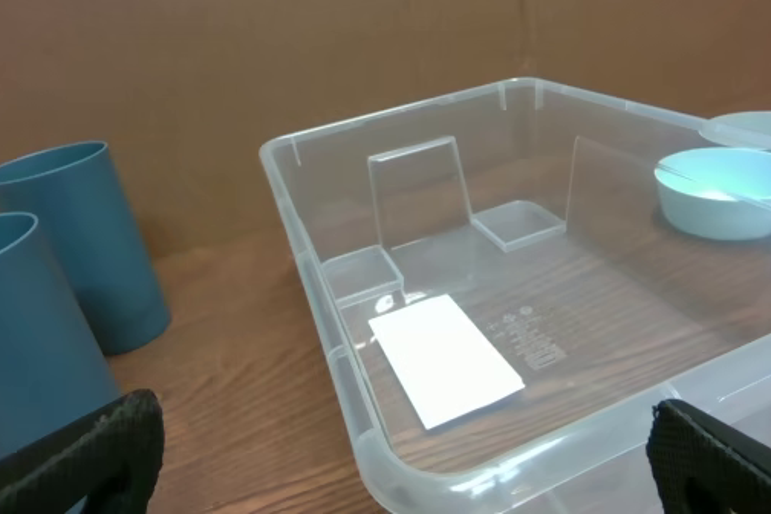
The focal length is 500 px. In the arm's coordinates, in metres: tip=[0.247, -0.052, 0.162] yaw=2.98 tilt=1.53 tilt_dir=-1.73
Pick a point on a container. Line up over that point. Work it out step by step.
Container: at (471, 195)
Where the gripper would land: below the image
Gap right in the image: about 0.044 m
Gap up in the image: about 0.405 m
Image right, in the arm's axes = (cos(yaw), sin(yaw)) = (cos(2.98), sin(2.98)) = (-0.987, 0.161)
Image up, in the arm's axes = (-sin(yaw), cos(yaw)) = (-0.161, -0.987)
Move = gap right * image right + gap up * image up = 0.044 * (-0.987, 0.161) + 0.405 * (-0.161, -0.987) = (-0.109, -0.393) m
New position = tip + move = (0.247, -0.052) + (-0.109, -0.393) = (0.138, -0.445) m
Length of the move = sqrt((-0.109)^2 + (-0.393)^2) = 0.408 m
Lined up already (within 0.02 m)? 0.408 >= 0.02, so no
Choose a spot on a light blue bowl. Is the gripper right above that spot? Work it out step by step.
Light blue bowl: at (730, 187)
Where the gripper would land: below the image
Gap right in the image: about 0.200 m
Gap up in the image: about 0.232 m
Image right, in the arm's axes = (cos(yaw), sin(yaw)) = (cos(2.98), sin(2.98)) = (-0.987, 0.161)
Image up, in the arm's axes = (-sin(yaw), cos(yaw)) = (-0.161, -0.987)
Move = gap right * image right + gap up * image up = 0.200 * (-0.987, 0.161) + 0.232 * (-0.161, -0.987) = (-0.235, -0.197) m
New position = tip + move = (0.247, -0.052) + (-0.235, -0.197) = (0.012, -0.249) m
Length of the move = sqrt((-0.235)^2 + (-0.197)^2) = 0.307 m
Lined up (within 0.02 m)? 0.307 >= 0.02, so no
